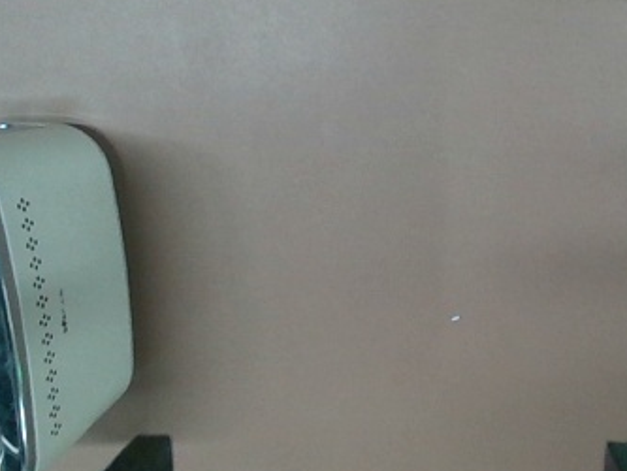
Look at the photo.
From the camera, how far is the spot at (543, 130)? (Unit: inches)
The distance from the camera to the spot at (543, 130) is 22.5 inches.
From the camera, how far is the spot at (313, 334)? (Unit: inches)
The distance from the camera to the spot at (313, 334) is 25.4 inches.
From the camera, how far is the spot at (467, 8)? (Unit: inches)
The distance from the camera to the spot at (467, 8) is 22.2 inches.
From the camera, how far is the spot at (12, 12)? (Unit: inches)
The distance from the camera to the spot at (12, 12) is 25.0 inches.
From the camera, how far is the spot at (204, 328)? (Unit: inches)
The distance from the camera to the spot at (204, 328) is 26.1 inches.
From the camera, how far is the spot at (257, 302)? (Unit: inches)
The distance from the camera to the spot at (257, 302) is 25.6 inches.
